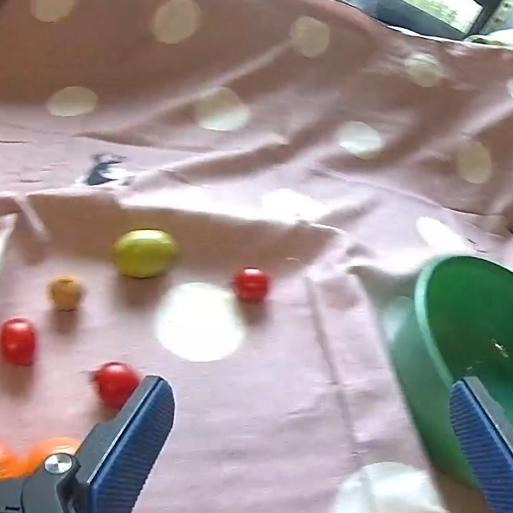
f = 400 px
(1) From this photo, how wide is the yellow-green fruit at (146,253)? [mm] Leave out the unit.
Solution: 35
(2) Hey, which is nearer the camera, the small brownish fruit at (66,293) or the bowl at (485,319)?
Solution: small brownish fruit
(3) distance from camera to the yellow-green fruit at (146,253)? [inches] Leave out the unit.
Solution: 10.7
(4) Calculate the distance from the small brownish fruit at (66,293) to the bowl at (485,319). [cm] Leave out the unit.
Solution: 35.8
